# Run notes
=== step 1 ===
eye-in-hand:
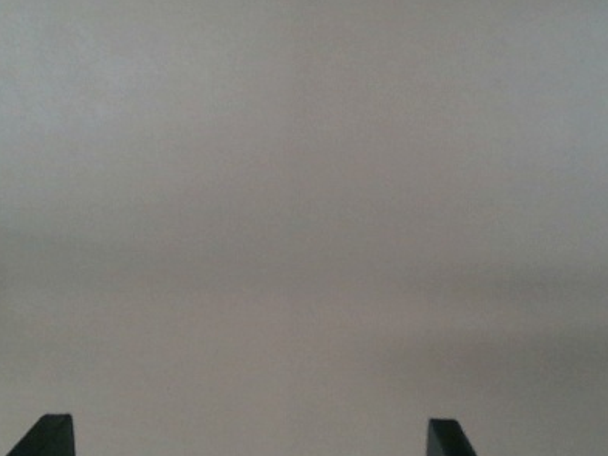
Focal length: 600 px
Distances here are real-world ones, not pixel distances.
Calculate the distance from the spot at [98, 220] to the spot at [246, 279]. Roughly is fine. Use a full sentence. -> Taking depth into account, the spot at [98, 220] and the spot at [246, 279] are 0.15 m apart.
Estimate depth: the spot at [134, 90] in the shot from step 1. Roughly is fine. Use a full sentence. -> From where the picture was taken, the spot at [134, 90] in the shot from step 1 is about 0.55 m away.
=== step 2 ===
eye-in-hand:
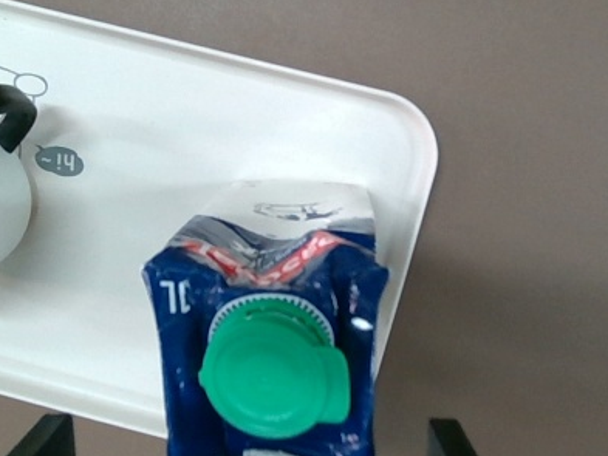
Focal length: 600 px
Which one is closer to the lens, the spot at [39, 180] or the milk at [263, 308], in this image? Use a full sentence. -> From the camera's viewpoint, the closer of the spot at [39, 180] and the milk at [263, 308] is the milk at [263, 308].
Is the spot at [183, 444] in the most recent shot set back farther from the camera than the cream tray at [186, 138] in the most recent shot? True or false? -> False.
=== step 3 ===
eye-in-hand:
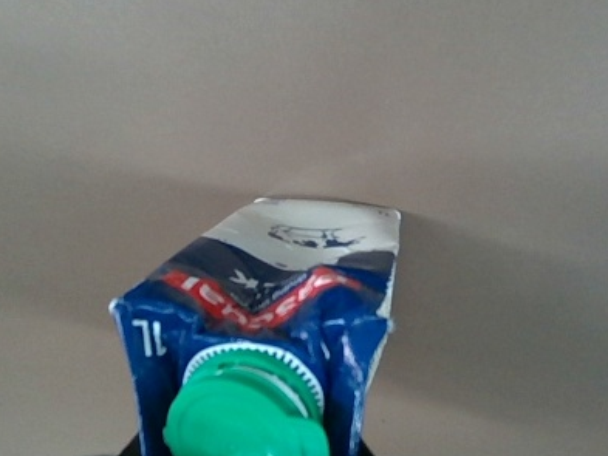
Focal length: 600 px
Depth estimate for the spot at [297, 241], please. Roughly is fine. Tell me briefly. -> The spot at [297, 241] sits 0.20 m from the camera.
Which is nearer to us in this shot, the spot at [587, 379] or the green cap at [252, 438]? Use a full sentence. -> From the camera's viewpoint, the closer of the spot at [587, 379] and the green cap at [252, 438] is the green cap at [252, 438].
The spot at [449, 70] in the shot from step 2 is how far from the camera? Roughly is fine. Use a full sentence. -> The image puts the spot at [449, 70] in the shot from step 2 at a depth of 0.32 m.
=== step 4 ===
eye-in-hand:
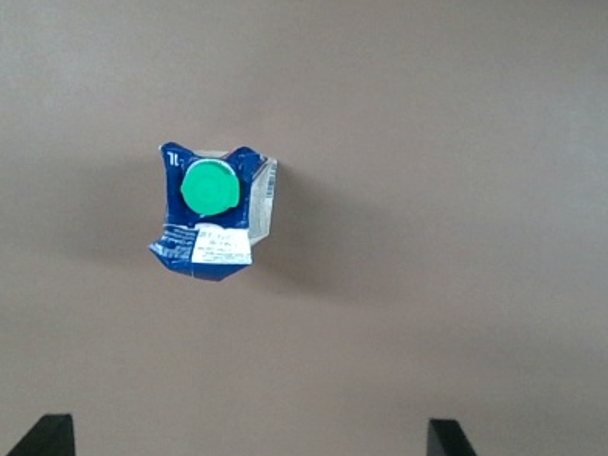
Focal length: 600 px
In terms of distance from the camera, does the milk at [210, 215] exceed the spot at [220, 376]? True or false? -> False.
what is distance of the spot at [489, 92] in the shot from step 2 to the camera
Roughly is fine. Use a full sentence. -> The depth of the spot at [489, 92] in the shot from step 2 is 0.32 m.
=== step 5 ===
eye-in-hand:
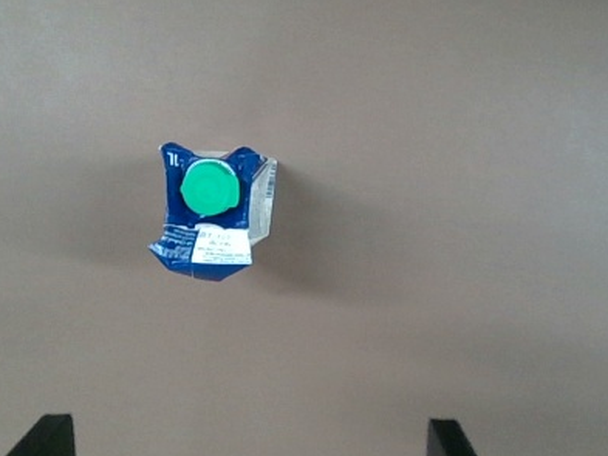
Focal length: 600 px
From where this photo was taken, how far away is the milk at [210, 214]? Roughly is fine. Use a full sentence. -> The milk at [210, 214] has a depth from the camera of 0.35 m.
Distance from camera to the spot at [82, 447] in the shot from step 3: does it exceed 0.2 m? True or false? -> True.
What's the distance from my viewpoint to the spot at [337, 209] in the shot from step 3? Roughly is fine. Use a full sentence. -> The z-distance from the camera to the spot at [337, 209] in the shot from step 3 is 0.29 m.
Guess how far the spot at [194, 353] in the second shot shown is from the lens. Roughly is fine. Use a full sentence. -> Relative to the camera, the spot at [194, 353] in the second shot shown sits at a depth of 0.14 m.
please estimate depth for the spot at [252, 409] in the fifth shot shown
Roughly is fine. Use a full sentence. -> The range from the camera to the spot at [252, 409] in the fifth shot shown is 0.57 m.
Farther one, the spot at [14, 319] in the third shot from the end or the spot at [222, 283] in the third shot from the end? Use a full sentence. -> Between the spot at [14, 319] in the third shot from the end and the spot at [222, 283] in the third shot from the end, the more distant from the lens is the spot at [14, 319] in the third shot from the end.
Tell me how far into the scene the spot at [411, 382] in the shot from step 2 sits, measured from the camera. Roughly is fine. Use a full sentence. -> Looking through the camera, the spot at [411, 382] in the shot from step 2 is about 0.35 m away.
